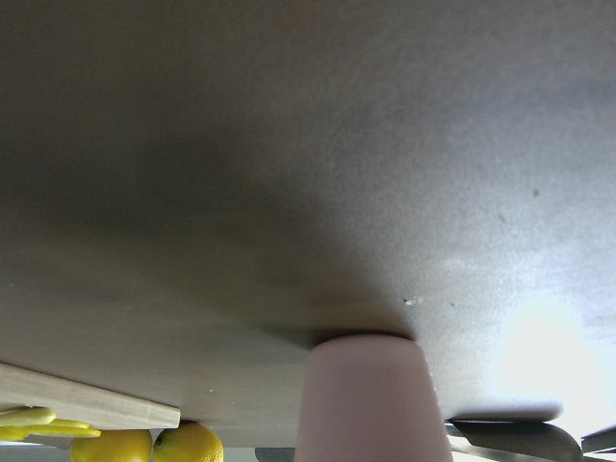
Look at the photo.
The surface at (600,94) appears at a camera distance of 0.078 metres.
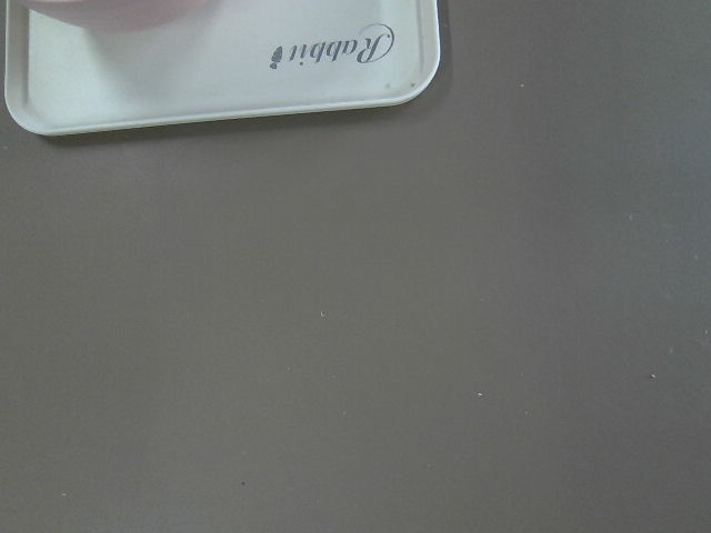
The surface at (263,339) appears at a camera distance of 0.346 metres.
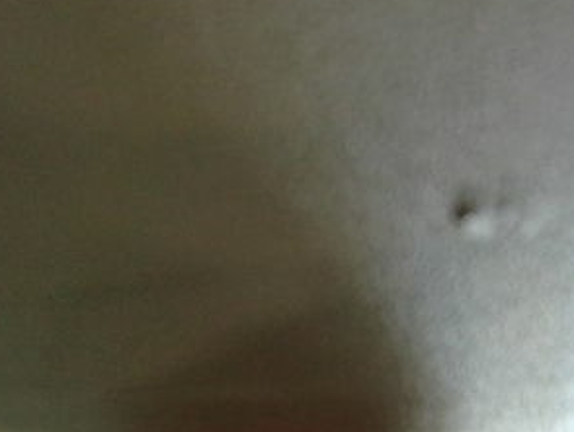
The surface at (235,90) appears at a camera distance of 0.054 metres.
